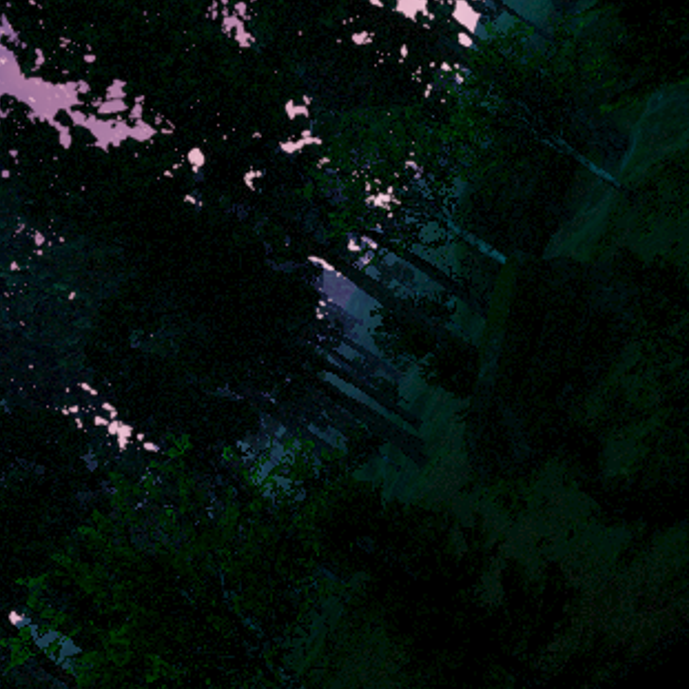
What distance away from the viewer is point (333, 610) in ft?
136

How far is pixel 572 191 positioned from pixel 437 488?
1204 inches

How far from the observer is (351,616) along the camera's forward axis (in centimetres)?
3489

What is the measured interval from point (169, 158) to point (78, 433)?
768 inches

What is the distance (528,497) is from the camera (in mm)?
25502

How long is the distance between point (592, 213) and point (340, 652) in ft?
105

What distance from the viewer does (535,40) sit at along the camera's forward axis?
7746 centimetres

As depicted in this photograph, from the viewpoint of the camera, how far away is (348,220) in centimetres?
4651

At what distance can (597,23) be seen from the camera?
54.1 metres

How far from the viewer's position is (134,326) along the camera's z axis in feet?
158

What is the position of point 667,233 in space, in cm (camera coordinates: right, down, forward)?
(1241, -428, 2732)

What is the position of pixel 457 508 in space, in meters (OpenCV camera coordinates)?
(5.05, 7.34, 32.33)

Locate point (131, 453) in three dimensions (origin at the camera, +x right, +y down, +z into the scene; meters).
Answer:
(-21.80, 11.03, 72.60)

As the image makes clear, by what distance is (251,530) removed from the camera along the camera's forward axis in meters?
19.6

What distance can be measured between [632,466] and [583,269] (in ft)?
40.7

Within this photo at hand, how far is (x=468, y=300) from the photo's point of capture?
170ft
